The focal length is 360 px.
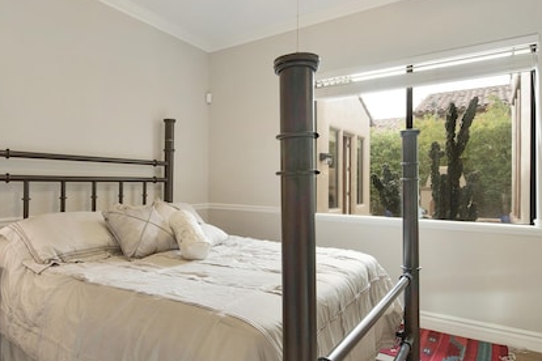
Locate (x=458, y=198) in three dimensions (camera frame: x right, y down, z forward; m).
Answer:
(1.49, 0.15, 3.25)

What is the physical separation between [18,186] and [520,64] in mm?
3656

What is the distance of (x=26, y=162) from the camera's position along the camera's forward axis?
2.35 m

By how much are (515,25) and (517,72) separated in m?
0.33

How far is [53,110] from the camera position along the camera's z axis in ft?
8.27

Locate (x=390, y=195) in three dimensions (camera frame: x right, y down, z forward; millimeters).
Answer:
(1058, 141, 3541)

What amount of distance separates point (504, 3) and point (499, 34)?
22 cm

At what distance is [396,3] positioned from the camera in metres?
3.29

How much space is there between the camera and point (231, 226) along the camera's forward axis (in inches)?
159

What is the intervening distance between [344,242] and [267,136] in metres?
1.30

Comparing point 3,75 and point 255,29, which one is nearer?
point 3,75

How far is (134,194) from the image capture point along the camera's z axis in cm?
322

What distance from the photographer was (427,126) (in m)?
3.37

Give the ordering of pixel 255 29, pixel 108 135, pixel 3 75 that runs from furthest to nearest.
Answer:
1. pixel 255 29
2. pixel 108 135
3. pixel 3 75

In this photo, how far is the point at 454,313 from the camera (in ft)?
10.1

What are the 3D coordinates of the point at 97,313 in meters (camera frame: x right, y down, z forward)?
(-0.72, 0.55, 1.39)

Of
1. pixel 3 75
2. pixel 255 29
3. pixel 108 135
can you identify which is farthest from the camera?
pixel 255 29

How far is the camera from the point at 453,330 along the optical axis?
3.05 metres

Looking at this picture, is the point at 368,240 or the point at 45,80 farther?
the point at 368,240

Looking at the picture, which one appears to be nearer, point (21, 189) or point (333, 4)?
point (21, 189)

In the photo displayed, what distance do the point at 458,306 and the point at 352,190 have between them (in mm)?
1305

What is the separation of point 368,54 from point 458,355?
244 centimetres

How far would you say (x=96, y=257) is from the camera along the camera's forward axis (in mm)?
2067
